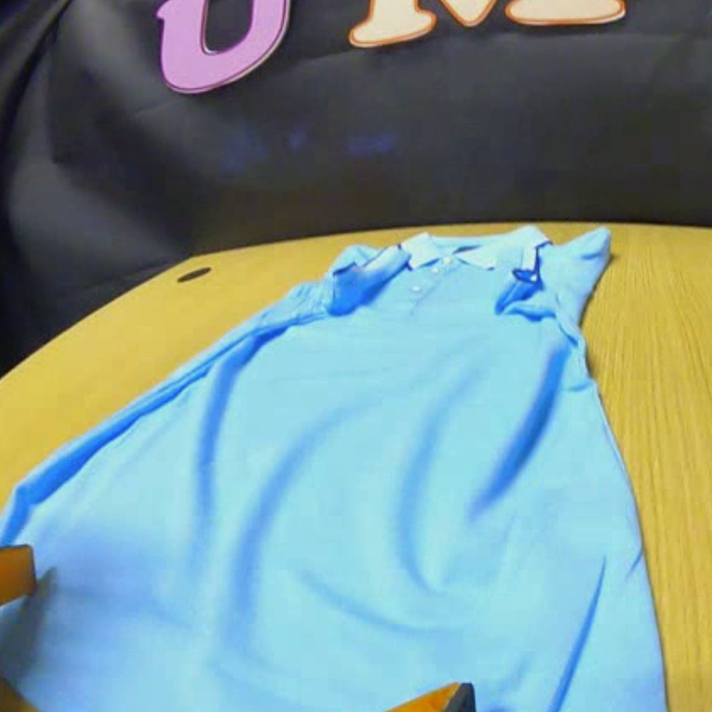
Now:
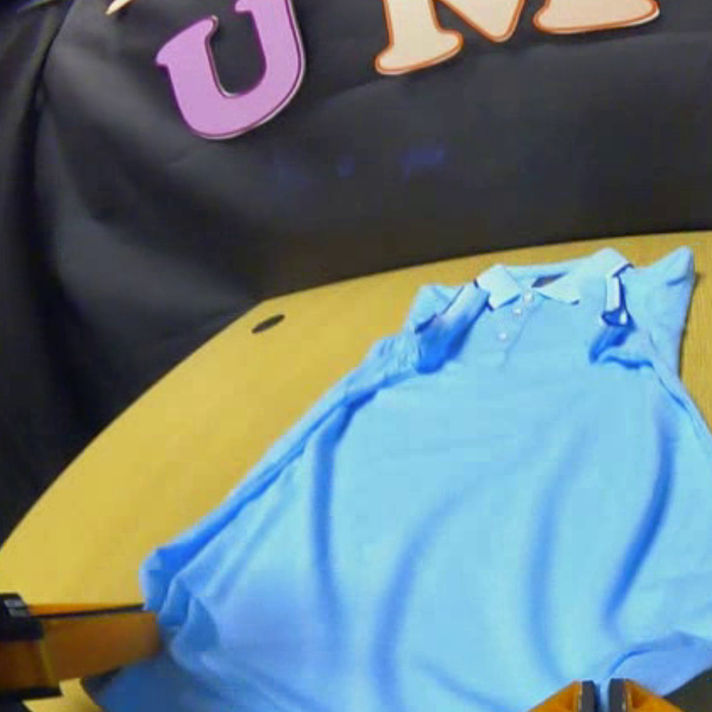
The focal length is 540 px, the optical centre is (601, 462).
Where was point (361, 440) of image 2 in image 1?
[263, 366]
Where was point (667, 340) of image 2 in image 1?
[572, 300]
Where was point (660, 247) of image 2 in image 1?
[580, 229]
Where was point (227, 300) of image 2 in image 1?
[160, 253]
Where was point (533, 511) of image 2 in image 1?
[416, 430]
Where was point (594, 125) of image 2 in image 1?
[538, 114]
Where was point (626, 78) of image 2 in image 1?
[577, 72]
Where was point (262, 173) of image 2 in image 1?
[220, 130]
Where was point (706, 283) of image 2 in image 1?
[619, 262]
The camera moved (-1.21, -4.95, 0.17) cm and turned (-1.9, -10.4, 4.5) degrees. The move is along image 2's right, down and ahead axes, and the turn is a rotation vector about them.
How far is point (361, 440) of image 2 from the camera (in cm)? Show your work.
Same point in image 1: (263, 366)
Lens distortion: too large to triangulate
Estimated depth ≈ 34.2 cm
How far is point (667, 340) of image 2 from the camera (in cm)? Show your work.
Same point in image 1: (572, 300)
Lens distortion: too large to triangulate
Estimated depth ≈ 38.8 cm
